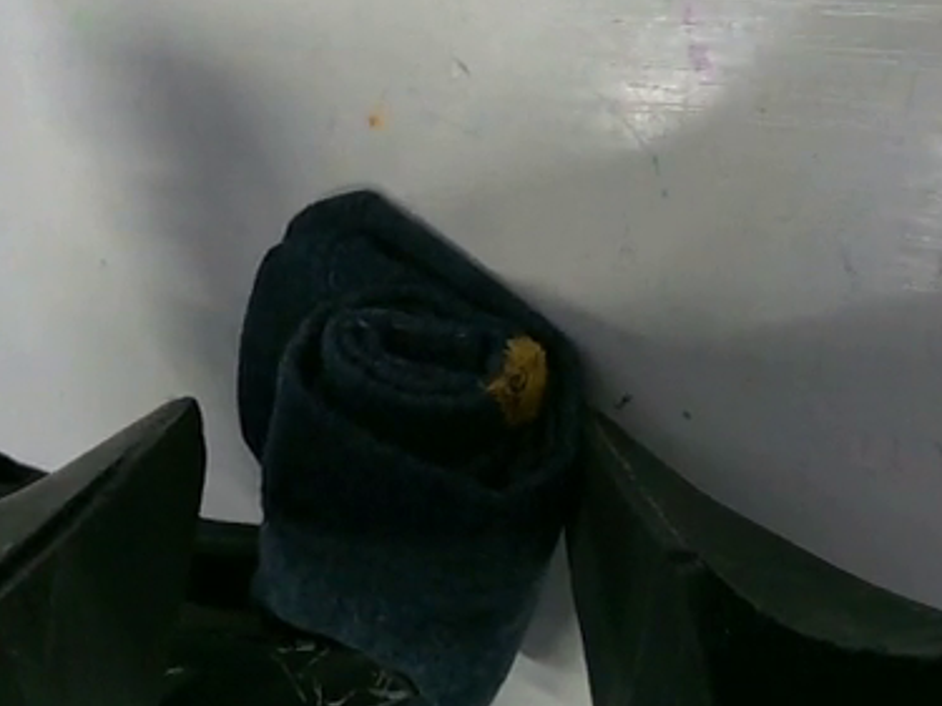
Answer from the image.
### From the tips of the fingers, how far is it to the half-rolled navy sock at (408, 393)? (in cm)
1.4

